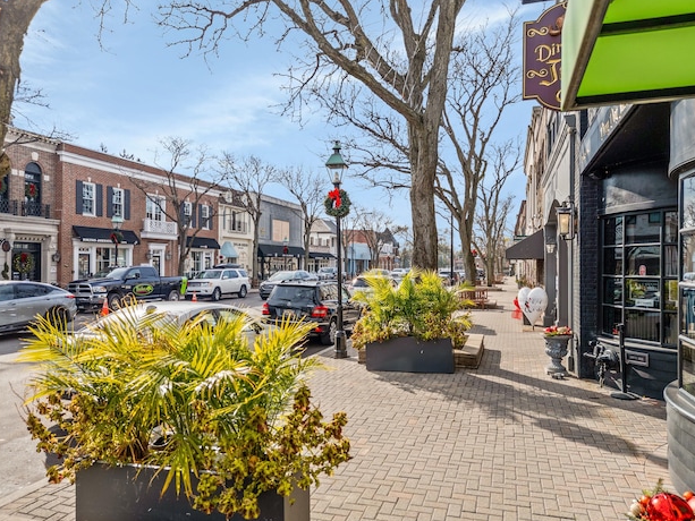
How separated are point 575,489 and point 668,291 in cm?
372

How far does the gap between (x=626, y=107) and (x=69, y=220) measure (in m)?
30.0

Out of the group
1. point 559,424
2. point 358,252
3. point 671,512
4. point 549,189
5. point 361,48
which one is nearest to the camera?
point 671,512

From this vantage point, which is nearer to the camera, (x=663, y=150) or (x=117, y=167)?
(x=663, y=150)

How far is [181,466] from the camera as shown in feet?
9.18

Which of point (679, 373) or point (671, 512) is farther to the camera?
point (679, 373)

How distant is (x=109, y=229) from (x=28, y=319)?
19.7 m

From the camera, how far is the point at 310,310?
12835mm

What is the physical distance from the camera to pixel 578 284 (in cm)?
838

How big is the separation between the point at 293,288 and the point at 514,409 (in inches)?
294

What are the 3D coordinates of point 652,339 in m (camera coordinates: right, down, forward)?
(4.26, 1.10, 7.17)

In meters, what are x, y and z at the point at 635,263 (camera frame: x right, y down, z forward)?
(4.18, 0.04, 7.45)

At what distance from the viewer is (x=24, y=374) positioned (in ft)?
30.8

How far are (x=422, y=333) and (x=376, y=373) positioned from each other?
3.61ft

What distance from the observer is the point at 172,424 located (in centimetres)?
304

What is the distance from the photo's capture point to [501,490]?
14.5 feet

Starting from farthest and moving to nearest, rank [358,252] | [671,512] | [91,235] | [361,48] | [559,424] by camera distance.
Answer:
[358,252] → [91,235] → [361,48] → [559,424] → [671,512]

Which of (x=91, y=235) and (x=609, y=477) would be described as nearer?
(x=609, y=477)

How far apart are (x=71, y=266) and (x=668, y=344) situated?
29720 mm

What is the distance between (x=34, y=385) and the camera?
3.23m

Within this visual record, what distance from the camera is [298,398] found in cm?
315

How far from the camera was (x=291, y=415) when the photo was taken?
313 centimetres

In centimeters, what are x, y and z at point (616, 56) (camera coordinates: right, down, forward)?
(146, -111, 279)
